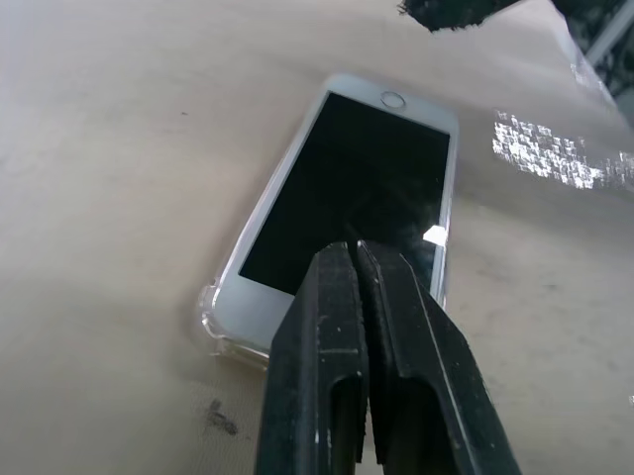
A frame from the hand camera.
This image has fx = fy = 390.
### What is the distance between the camera and pixel (x=341, y=121)? In metres, please.
about 0.153m

### Is it the case that pixel (x=322, y=50) is closer to the camera than pixel (x=413, y=316)? Yes or no?
no

### Please tell me the depth of pixel (x=326, y=278) as seen from the camera. In metres, please.
about 0.079m

